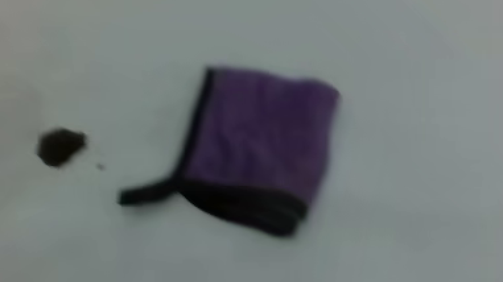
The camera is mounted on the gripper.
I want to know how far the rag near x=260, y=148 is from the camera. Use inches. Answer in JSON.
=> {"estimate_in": 23.1}
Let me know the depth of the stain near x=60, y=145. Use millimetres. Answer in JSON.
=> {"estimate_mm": 622}
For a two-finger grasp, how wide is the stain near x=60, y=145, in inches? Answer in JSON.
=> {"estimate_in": 1.4}
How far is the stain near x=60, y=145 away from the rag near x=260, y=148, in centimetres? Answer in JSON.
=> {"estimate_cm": 15.8}
